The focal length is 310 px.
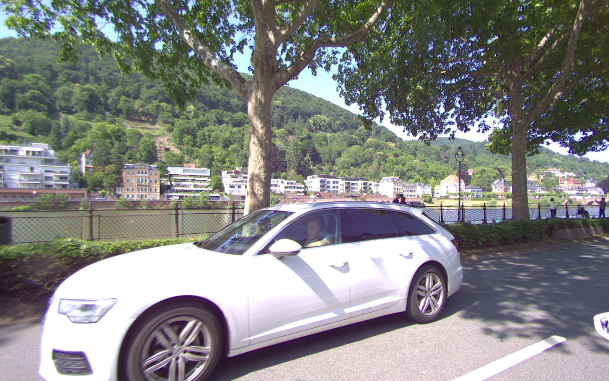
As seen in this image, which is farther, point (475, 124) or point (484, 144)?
point (484, 144)

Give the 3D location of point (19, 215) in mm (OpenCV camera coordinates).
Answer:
(-8148, 626, 8862)

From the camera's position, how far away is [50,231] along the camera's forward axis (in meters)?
9.16

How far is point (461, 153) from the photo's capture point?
15314 mm

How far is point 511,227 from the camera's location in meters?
10.6

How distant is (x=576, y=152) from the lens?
114ft

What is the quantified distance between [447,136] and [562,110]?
34.6 ft

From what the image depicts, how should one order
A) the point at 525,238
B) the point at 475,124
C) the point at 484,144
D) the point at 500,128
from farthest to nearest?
the point at 484,144 > the point at 500,128 > the point at 475,124 > the point at 525,238

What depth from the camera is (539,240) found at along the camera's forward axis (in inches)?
438

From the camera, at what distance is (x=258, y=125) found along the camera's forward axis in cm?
813

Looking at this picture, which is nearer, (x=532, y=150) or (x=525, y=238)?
(x=525, y=238)

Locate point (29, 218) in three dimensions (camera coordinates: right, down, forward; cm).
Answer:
(-799, 70, 901)

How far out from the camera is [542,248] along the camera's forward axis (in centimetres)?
999

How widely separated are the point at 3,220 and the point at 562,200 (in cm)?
3620

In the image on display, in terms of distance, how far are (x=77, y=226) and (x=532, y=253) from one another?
13393mm

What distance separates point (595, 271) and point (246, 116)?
8516 mm

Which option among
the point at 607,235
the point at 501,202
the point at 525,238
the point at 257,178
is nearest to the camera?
the point at 257,178

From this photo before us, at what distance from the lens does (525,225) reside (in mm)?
11026

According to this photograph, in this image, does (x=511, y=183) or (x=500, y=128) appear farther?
(x=500, y=128)

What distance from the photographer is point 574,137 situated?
31.2 metres

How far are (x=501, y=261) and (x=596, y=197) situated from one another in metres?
26.5

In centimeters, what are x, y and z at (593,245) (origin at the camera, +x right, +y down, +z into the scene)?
(969, 170, 1055)

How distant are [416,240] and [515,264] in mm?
5091
